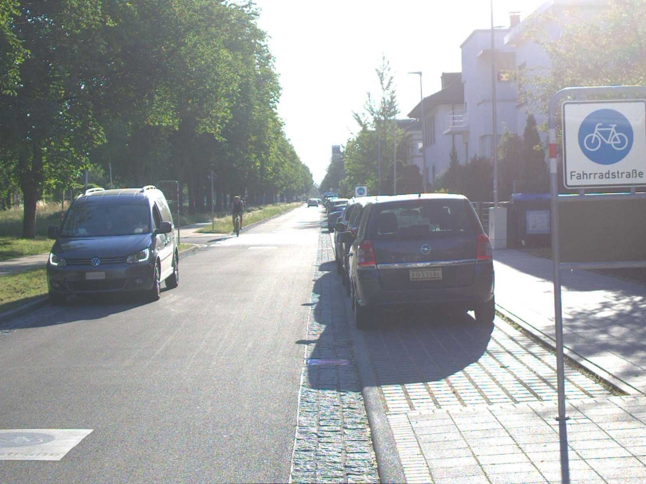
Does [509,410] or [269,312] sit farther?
[269,312]

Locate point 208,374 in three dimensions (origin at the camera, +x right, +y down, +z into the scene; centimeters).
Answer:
(-107, 124, 1301)

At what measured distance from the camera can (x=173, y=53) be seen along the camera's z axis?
150ft

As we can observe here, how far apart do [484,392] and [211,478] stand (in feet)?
12.8

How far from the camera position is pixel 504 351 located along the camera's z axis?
1425cm

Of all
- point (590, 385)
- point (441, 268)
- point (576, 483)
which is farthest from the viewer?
point (441, 268)

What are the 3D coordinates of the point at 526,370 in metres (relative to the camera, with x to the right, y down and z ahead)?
(1.85, 1.16, 12.59)

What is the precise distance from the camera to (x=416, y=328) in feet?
55.2

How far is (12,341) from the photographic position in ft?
54.1

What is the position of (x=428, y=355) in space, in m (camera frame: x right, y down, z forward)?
(1.09, 1.16, 14.31)

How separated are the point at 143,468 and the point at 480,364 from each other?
5491 millimetres

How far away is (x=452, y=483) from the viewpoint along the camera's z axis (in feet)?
25.4

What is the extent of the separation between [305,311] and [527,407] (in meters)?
9.72

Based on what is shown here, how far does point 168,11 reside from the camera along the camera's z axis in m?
46.3

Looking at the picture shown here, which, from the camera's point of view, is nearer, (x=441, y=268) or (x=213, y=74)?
(x=441, y=268)

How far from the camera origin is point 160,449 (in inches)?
355

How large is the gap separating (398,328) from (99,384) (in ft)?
18.6

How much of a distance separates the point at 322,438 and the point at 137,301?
13.1m

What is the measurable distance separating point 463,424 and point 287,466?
1.78 metres

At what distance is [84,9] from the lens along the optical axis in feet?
119

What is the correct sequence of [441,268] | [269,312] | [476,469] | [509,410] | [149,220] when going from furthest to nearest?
[149,220]
[269,312]
[441,268]
[509,410]
[476,469]

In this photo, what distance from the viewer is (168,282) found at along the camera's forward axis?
73.6 ft

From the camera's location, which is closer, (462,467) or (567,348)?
(462,467)
